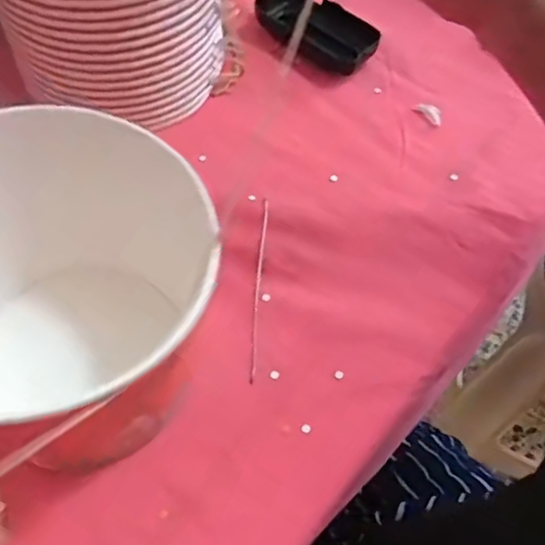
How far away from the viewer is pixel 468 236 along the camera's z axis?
1.483 ft

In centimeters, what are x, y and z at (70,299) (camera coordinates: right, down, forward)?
(-12.5, 1.7, 38.4)

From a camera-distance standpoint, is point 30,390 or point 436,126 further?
point 436,126

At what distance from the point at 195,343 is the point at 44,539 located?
0.453ft

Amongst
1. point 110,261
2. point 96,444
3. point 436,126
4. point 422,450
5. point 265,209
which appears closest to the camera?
point 96,444

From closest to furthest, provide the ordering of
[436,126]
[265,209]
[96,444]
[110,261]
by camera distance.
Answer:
[96,444]
[110,261]
[265,209]
[436,126]

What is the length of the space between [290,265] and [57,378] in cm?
16.9

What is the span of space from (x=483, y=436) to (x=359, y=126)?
62.7 centimetres

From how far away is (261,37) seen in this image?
546 millimetres

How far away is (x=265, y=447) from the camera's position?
0.37 meters

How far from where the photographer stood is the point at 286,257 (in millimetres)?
437

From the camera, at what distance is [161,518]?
0.34 meters

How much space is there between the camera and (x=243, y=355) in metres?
0.39

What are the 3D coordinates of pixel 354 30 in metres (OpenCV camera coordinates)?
(0.067, -0.199, 0.525)

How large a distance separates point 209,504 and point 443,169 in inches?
11.76

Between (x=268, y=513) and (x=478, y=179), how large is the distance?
0.936ft

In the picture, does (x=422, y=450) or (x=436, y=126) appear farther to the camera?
(x=422, y=450)

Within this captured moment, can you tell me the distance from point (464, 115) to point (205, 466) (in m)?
0.34

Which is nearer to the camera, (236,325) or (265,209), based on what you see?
(236,325)

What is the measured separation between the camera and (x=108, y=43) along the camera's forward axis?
0.42 meters

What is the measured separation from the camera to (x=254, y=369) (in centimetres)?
39.0

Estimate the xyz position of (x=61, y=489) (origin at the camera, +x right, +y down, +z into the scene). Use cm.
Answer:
(-11.7, 12.0, 34.0)

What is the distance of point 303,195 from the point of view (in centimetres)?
46.5
